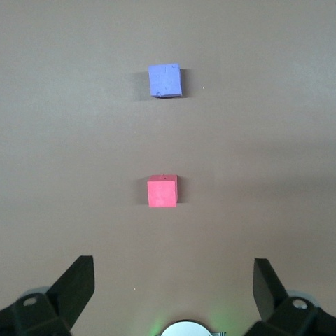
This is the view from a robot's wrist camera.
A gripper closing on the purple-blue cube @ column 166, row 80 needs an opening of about 2.5 inches.
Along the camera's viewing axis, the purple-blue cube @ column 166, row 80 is 21.2 inches out.
